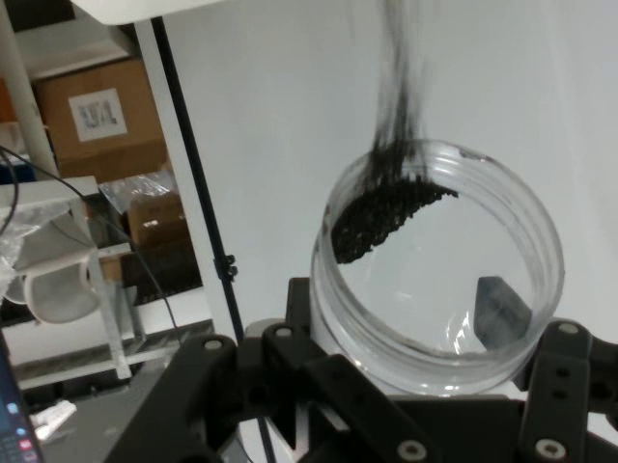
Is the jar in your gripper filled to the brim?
No, it is mostly empty.
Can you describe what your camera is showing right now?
Small dark grains are pouring into a clear round jar held by a black gripper, with a white surface behind it and boxes and other clutter off to the left.
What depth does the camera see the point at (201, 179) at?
894mm.
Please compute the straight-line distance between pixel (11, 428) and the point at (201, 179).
519mm.
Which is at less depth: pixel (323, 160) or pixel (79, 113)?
Pixel (323, 160).
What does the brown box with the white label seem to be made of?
Cardboard
